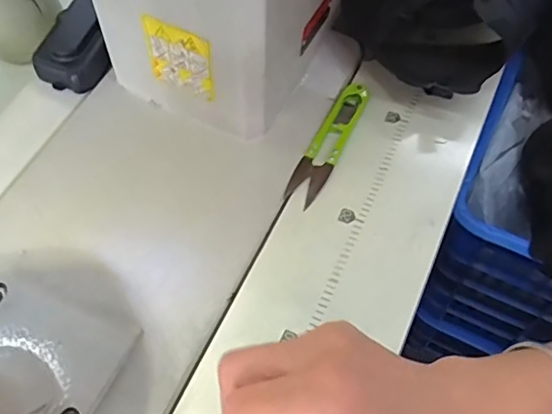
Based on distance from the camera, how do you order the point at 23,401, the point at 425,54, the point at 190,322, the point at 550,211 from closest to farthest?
1. the point at 23,401
2. the point at 190,322
3. the point at 425,54
4. the point at 550,211

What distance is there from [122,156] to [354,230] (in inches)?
7.05

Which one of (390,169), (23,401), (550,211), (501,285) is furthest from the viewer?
(501,285)

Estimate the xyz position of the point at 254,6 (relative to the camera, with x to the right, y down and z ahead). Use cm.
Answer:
(-1.2, -11.2, 30.5)

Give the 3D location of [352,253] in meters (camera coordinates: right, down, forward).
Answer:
(0.054, 0.033, 0.379)

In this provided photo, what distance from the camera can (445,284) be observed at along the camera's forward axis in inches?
28.03

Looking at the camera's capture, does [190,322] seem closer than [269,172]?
Yes

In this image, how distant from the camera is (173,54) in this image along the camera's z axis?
37.2 cm

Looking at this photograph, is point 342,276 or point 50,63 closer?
point 342,276

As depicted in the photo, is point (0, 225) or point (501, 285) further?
point (501, 285)

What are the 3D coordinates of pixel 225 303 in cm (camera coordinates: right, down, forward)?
(-3.3, 6.4, 36.4)

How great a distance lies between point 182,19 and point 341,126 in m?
0.149

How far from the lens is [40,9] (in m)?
0.461

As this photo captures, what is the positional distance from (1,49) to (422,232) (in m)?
0.383

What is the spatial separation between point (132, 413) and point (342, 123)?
255 millimetres

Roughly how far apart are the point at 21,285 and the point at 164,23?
7.51 inches

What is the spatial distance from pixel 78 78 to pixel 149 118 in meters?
0.062

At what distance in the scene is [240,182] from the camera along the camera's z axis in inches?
16.00

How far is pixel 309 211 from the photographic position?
0.397m

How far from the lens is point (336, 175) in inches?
16.11

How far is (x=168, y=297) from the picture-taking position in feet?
1.188

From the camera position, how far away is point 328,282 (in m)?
0.369

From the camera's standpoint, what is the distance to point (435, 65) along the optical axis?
17.25 inches
